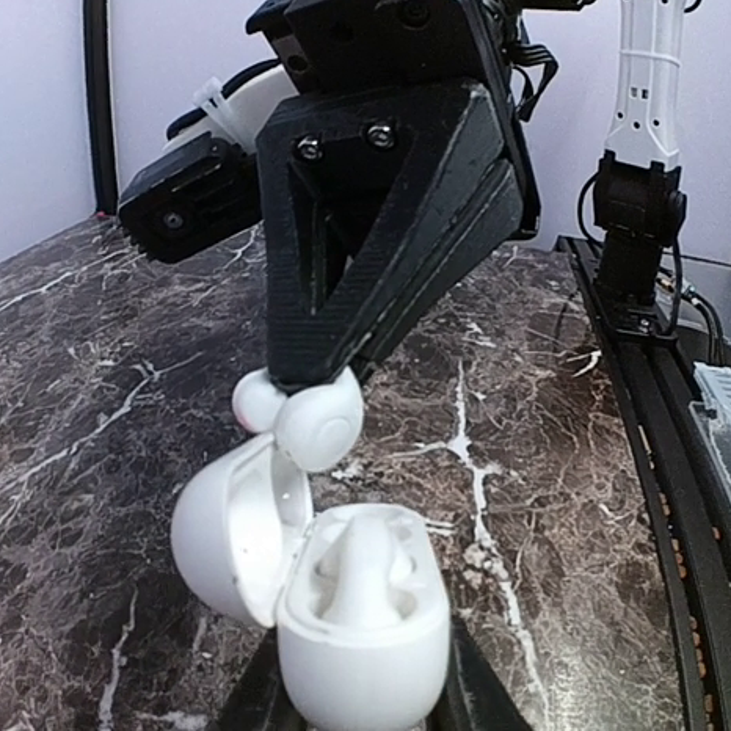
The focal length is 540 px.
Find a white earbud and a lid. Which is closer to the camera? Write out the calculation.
White earbud: at (320, 424), depth ≈ 10.1 cm
Lid: at (243, 515), depth ≈ 7.9 cm
Compare the depths: 7.9 < 10.1
Closer: lid
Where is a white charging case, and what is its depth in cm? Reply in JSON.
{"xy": [347, 582], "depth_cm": 6.6}
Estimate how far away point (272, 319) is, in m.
0.12
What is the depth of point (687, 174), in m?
0.62
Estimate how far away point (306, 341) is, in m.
0.11
